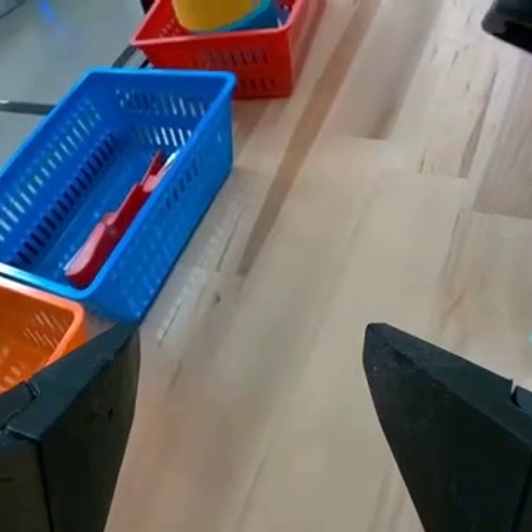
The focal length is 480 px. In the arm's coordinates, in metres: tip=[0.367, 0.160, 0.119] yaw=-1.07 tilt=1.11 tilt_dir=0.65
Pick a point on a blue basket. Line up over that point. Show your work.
Blue basket: at (130, 113)
Going straight down, the gripper lands at: (317, 498)
Error right in the picture ≈ -0.082 m
Error up in the picture ≈ 0.234 m
Picture right, in the arm's axes = (cos(yaw), sin(yaw)) = (cos(-1.07), sin(-1.07)) = (0.480, -0.877)
Picture up, in the arm's axes = (-sin(yaw), cos(yaw)) = (0.877, 0.480)
Move = error right × picture right + error up × picture up = -0.082 × (0.480, -0.877) + 0.234 × (0.877, 0.480) = (0.166, 0.184) m
Goal = tip + move = (0.367, 0.160) + (0.166, 0.184) = (0.533, 0.344) m
Distance to move = √(0.166² + 0.184²) = 0.248 m
Lined up already (within 0.02 m)? 0.248 ≥ 0.02, so no
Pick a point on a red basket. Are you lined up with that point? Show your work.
Red basket: at (262, 53)
Going straight down, the gripper lands at: (317, 498)
Error right in the picture ≈ 0.011 m, ignoring height (the point only appears left of the landing spot because of the viewpoint)
Error up in the picture ≈ 0.243 m
Picture right, in the arm's axes = (cos(yaw), sin(yaw)) = (cos(-1.07), sin(-1.07)) = (0.480, -0.877)
Picture up, in the arm's axes = (-sin(yaw), cos(yaw)) = (0.877, 0.480)
Move = error right × picture right + error up × picture up = 0.011 × (0.480, -0.877) + 0.243 × (0.877, 0.480) = (0.218, 0.107) m
Goal = tip + move = (0.367, 0.160) + (0.218, 0.107) = (0.585, 0.267) m
Distance to move = √(0.218² + 0.107²) = 0.243 m
Lined up (within 0.02 m)? 0.243 ≥ 0.02, so no
